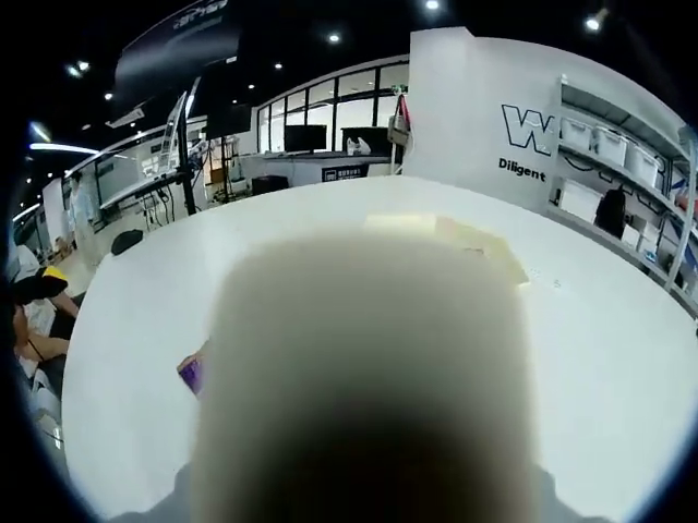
Quick one: depth of point (x=310, y=92) in meters?
About 3.52 m
Which one is farther, camera-wise: point (x=316, y=126) or point (x=350, y=186)?
Point (x=316, y=126)
How far off is point (x=519, y=144) from whoever took this picture in meters?
About 1.58 m
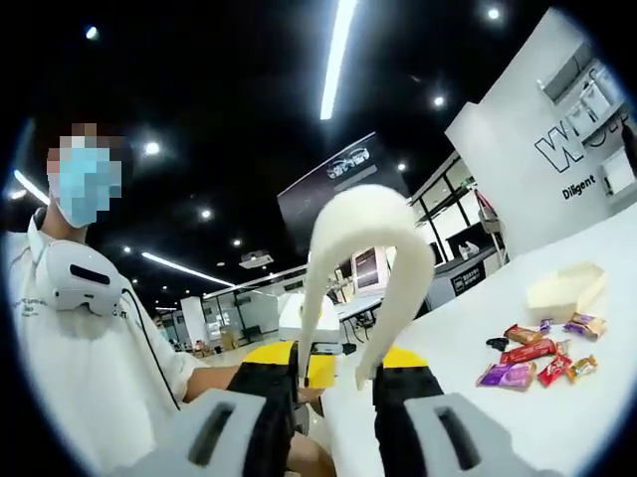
Quick one: depth of point (x=418, y=178) in meters?
About 3.88 m
Which one is farther, camera-wise: point (x=476, y=372) or point (x=175, y=215)?
Point (x=175, y=215)
How far off is point (x=280, y=391) from whoever took this picture in meters?
About 0.06 m
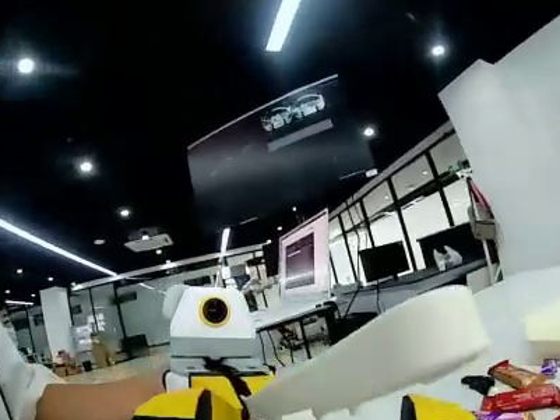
Quick one: depth of point (x=199, y=194) in meters?
About 1.03 m
Which one is farther, camera-wise: point (x=423, y=271) or point (x=49, y=233)?
Point (x=49, y=233)
How far off is point (x=472, y=169) from whoever took this picture in meters?
About 2.39 m
